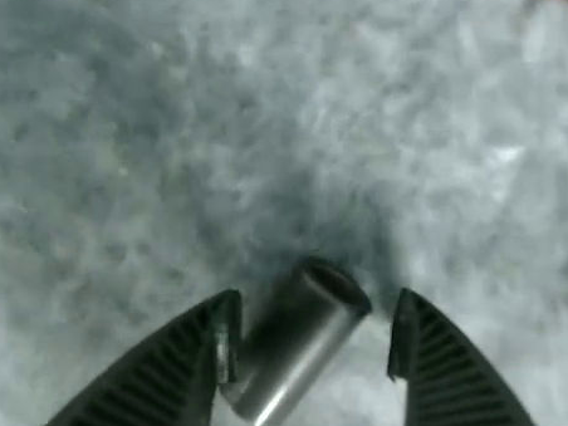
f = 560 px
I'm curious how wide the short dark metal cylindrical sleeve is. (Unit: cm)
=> 1.6 cm.
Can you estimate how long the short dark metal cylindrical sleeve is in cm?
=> 3.6 cm.
